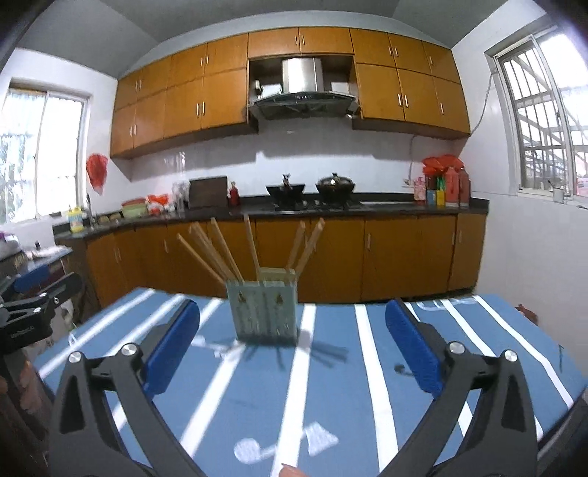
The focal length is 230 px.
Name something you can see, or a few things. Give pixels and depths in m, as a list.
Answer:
- tabletop (331,396): 0.289 m

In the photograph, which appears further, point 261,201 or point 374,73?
point 261,201

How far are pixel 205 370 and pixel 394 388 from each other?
0.333 metres

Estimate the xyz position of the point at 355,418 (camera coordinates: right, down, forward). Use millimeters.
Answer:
(91, 259, 241)

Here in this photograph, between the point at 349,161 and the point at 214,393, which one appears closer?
the point at 214,393

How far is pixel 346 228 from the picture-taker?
1543mm

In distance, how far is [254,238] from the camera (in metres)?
1.599

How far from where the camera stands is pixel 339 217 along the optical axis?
1532mm

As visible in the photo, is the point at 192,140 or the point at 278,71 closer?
the point at 278,71

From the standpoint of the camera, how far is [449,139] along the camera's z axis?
178.9cm

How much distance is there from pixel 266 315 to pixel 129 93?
8.834 feet

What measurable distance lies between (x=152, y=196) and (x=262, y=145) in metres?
1.290

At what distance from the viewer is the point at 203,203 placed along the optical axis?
2085mm

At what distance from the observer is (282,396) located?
295mm

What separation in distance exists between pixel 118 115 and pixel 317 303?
2.811 m

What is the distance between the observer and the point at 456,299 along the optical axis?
526 mm

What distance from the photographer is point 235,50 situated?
56.46 inches

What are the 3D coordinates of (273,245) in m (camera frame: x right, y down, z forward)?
(-0.138, 0.043, 1.604)
